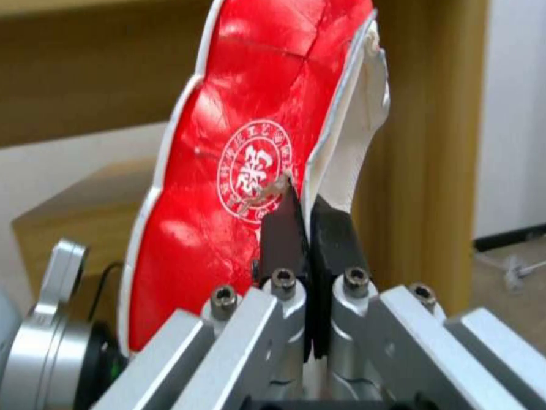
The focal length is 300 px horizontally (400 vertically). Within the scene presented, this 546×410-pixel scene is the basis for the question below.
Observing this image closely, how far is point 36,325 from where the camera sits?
253 mm

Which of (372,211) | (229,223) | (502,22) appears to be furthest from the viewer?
(502,22)

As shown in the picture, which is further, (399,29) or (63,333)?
(399,29)

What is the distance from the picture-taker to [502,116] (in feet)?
3.90

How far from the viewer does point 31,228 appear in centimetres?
45.8

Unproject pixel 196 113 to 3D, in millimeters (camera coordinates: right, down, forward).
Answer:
(-41, -36, 157)

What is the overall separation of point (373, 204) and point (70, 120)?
61.6 cm

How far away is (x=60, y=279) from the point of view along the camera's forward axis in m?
0.26

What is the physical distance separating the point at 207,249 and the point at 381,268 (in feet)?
1.92

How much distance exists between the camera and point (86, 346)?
0.27 m

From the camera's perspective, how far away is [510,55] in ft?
3.71

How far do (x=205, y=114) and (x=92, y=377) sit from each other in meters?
0.22

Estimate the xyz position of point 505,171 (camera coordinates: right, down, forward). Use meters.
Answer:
(0.980, -0.105, 1.246)

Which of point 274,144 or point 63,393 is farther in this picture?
point 63,393

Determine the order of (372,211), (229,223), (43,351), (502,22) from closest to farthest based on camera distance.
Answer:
(229,223) < (43,351) < (372,211) < (502,22)

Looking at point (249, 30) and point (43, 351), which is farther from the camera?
point (43, 351)

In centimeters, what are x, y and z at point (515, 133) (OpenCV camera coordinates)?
(99.3, -21.9, 121.1)

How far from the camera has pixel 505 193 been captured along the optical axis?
1.27 m

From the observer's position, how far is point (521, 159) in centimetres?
124.2

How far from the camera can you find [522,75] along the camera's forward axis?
3.794 feet

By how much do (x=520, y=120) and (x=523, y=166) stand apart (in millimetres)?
153

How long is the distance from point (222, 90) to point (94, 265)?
428mm

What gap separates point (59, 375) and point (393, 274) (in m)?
0.56
